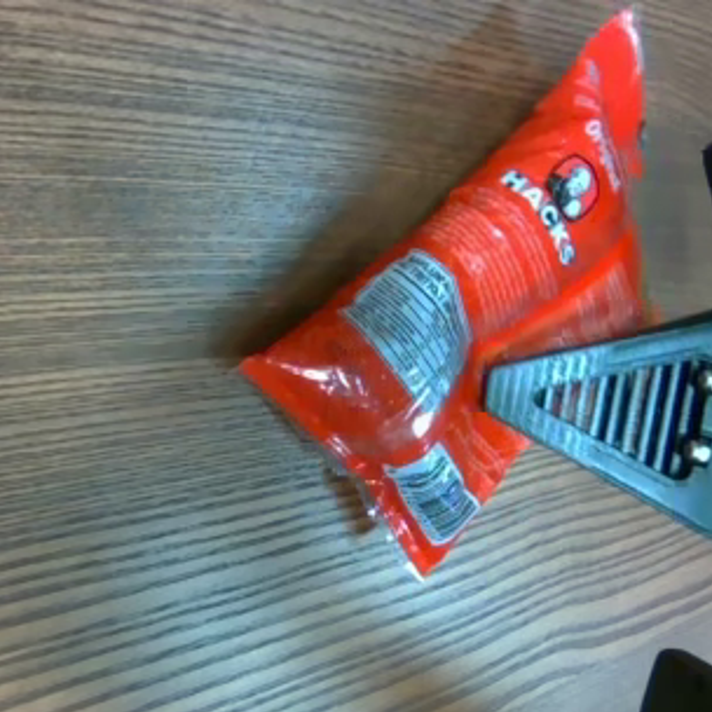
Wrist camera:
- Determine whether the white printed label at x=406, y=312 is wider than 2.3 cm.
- yes
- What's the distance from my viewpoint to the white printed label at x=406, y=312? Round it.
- 22 cm
